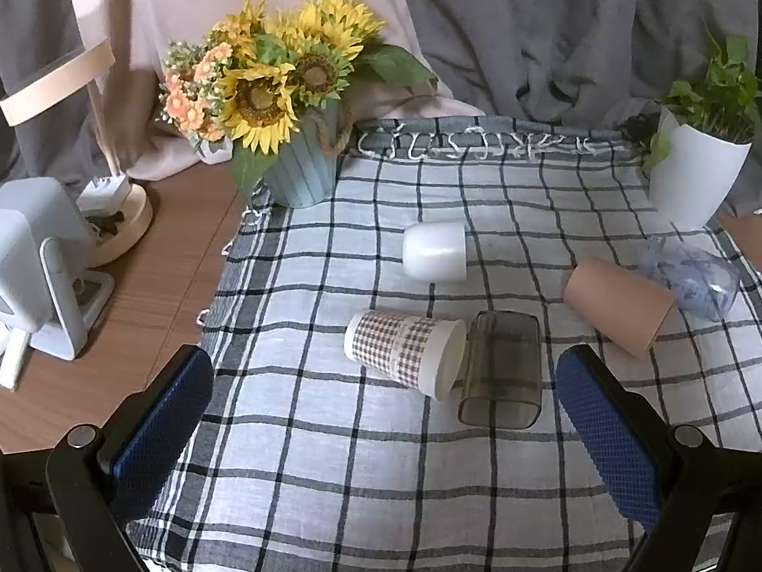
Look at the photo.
Question: To reach the white plant pot @ column 694, row 180 from the image centre, should the gripper move towards or away from the image's right edge?
Answer: Towards.

Question: For a grab at the centre of this view, which way would the grab be too far relative to the white plant pot @ column 694, row 180, left or right?
Answer: Left.

